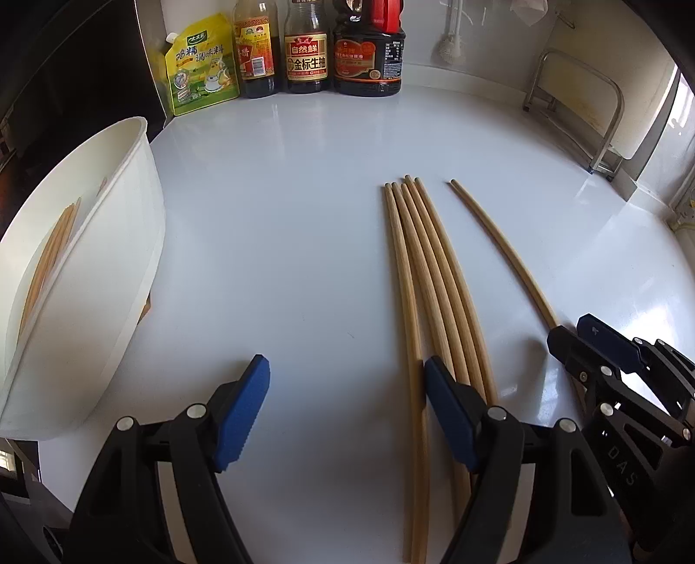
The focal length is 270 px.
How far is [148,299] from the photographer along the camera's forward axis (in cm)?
13.9

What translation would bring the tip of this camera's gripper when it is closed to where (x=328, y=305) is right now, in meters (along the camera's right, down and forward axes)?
(-0.009, -0.027, 0.010)

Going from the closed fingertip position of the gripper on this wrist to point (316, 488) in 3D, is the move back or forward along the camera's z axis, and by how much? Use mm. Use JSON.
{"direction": "back", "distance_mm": 36}

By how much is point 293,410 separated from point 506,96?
0.59 m

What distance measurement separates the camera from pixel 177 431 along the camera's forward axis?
0.06m

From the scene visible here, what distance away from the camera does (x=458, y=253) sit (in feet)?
0.52

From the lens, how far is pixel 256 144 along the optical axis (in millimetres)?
229

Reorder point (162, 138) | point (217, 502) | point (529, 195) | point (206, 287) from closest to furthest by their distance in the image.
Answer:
point (217, 502), point (206, 287), point (529, 195), point (162, 138)

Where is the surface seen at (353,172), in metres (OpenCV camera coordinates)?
(0.005, -0.096, 0.200)

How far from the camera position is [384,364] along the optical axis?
0.410 feet

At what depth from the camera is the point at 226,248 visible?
161 mm

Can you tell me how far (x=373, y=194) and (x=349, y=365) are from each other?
12.4 cm

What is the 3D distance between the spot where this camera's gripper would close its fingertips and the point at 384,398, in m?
0.03

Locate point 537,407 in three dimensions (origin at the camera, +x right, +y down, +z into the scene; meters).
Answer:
(0.106, 0.065, 0.109)

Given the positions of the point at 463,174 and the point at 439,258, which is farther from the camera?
the point at 463,174

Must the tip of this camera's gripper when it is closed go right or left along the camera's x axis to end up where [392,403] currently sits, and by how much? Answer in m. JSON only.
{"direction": "right", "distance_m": 0.021}

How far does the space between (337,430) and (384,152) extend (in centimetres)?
22.2

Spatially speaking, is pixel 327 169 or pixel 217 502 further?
pixel 327 169

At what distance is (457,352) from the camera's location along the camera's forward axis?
0.12 meters

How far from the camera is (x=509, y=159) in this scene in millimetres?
229

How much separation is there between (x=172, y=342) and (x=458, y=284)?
16.8 centimetres

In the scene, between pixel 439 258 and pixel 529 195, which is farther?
pixel 529 195

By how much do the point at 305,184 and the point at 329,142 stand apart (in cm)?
7.0

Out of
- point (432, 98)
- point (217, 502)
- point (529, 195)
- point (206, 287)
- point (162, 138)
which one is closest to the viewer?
point (217, 502)

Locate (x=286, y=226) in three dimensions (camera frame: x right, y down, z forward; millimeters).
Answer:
(-40, -43, 169)

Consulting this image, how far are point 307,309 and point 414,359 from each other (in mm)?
60

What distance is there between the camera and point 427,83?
0.34 metres
